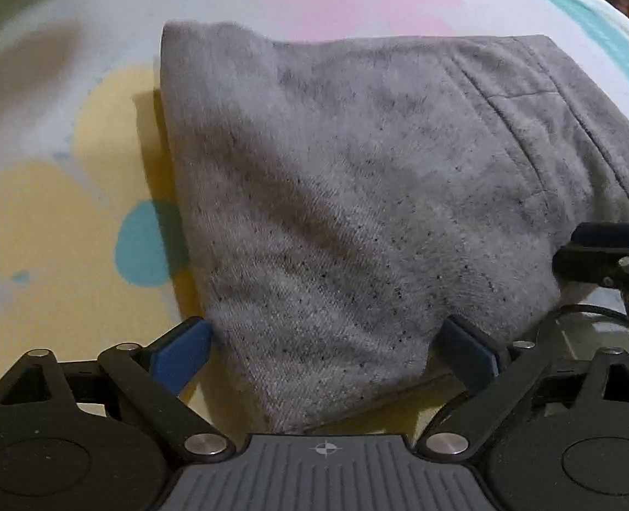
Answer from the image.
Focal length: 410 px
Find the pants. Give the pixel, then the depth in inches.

(362, 192), 7 inches

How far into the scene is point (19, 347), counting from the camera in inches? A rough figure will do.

About 6 inches.

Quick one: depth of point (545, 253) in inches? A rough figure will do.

About 7 inches.

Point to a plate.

Not in the image.

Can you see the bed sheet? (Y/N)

Y.

